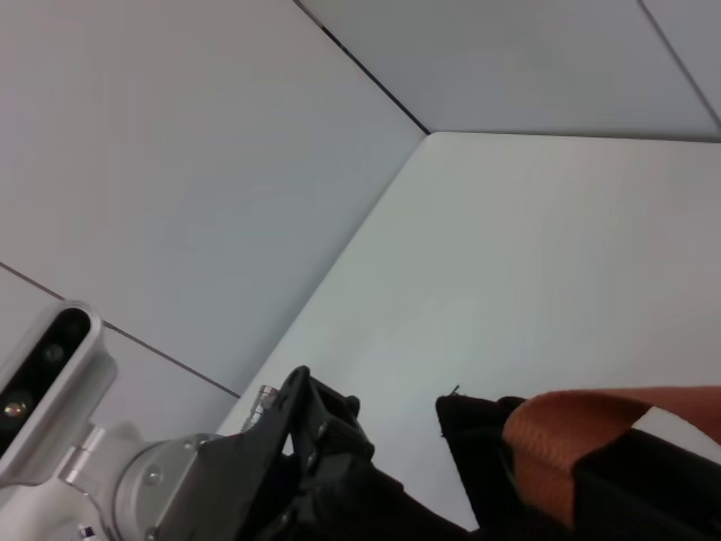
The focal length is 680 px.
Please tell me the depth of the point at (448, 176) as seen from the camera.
774 mm.
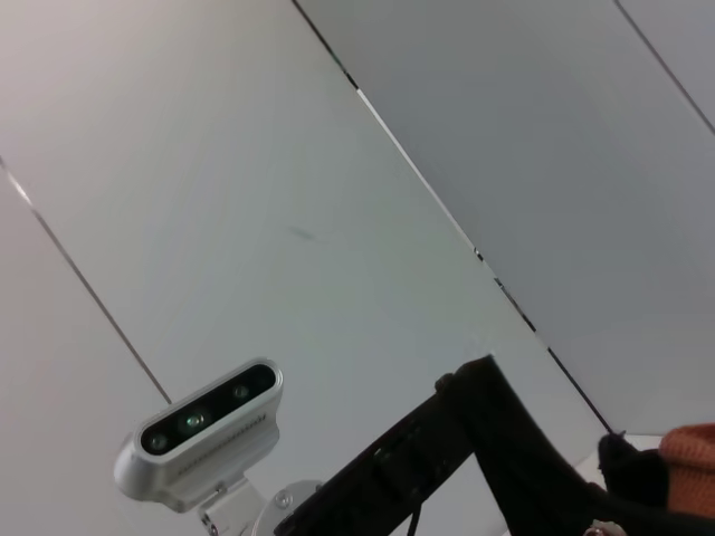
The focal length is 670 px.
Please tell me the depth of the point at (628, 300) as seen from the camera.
694 mm.
